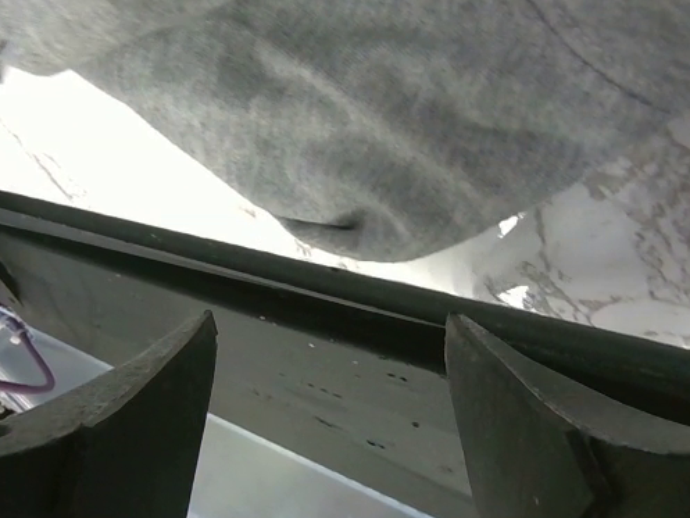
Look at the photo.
Q: Compute the depth of the point at x=336, y=339 in camera coordinates. Report lengths in cm. Roughly is fine. Leave out the unit.
A: 21
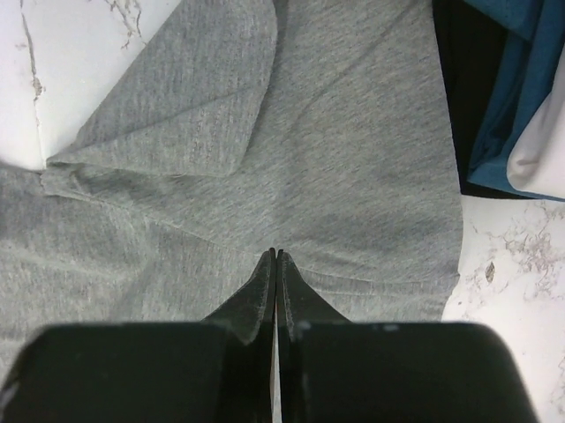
Q: Compute the depth of the point at x=86, y=218 in camera coordinates. Report lengths in cm. Roughly is fine. Leave out the unit.
A: 17
